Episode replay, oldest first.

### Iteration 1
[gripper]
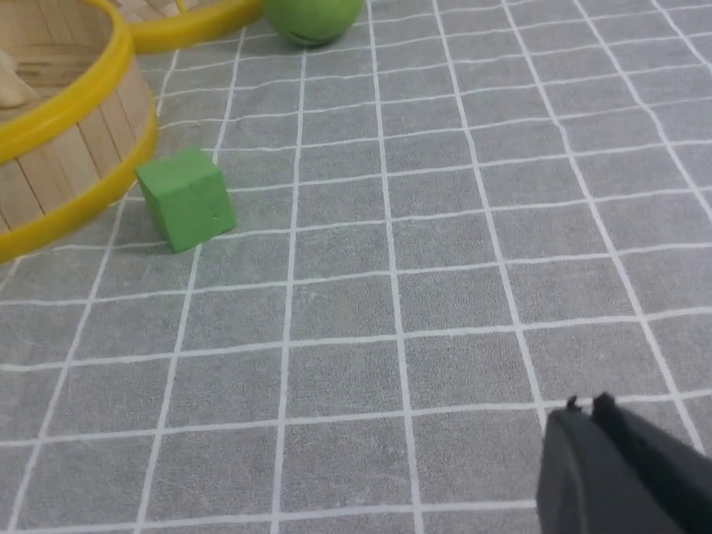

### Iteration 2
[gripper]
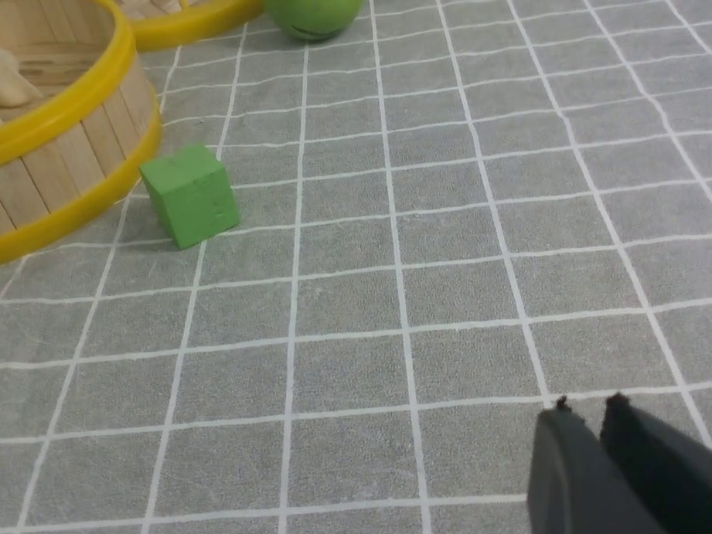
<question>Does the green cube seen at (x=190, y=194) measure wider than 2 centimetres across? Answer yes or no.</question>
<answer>Yes.</answer>
